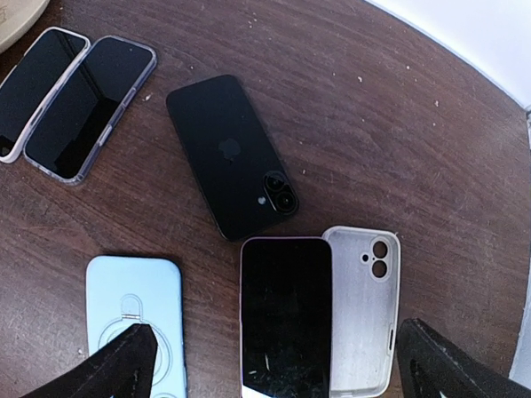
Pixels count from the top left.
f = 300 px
Operator: If you compare how far the empty white case @ (x=364, y=309) and the screen-up phone @ (x=284, y=313) are from the gripper's fingertips, which one is farther?
Options: the screen-up phone | the empty white case
Robot: the empty white case
Operator: Is a 7.1 centimeters forward movement of the gripper going to undershoot the bare black phone @ (x=235, y=154) with the fingertips?
Options: Yes | No
Robot: Yes
Operator: In the frame, is the bare black phone @ (x=235, y=154) right or left of the jaws?
Options: right | left
Robot: left
Operator: To reach the screen-up phone @ (x=284, y=313) in this image, which way should the bare black phone @ (x=235, y=154) go vertically?
Options: up | down
Robot: down
